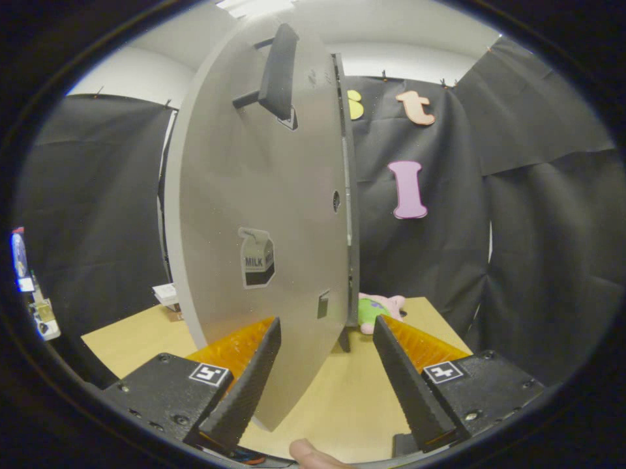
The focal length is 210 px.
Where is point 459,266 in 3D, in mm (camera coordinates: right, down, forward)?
(722, 182, 842)

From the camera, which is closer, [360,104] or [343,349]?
[343,349]

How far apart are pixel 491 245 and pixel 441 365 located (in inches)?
42.09

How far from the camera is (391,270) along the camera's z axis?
959 millimetres

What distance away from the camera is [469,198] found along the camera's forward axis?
779 millimetres

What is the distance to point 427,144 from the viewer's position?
0.799 m

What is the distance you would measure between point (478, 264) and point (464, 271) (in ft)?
0.299

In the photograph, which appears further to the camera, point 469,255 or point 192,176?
point 469,255

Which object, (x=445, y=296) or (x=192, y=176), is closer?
(x=192, y=176)

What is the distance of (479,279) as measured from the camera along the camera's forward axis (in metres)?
0.797

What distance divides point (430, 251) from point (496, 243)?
1.179ft

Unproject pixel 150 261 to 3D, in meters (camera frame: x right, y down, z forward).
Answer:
(-0.958, 0.177, 0.948)

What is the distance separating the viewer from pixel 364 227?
0.963m

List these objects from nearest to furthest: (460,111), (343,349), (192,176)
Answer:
(192,176) < (343,349) < (460,111)

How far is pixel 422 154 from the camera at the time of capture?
0.816 metres

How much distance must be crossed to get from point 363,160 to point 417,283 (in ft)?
2.414

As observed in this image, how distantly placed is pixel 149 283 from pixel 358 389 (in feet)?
4.028

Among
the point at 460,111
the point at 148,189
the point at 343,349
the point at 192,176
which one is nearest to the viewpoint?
the point at 192,176

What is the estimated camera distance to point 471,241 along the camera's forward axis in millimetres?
802

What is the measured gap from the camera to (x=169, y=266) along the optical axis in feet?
3.487

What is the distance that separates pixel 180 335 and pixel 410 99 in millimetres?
1560

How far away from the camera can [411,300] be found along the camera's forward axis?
31.72 inches

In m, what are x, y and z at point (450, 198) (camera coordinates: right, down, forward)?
(0.643, -0.194, 0.815)
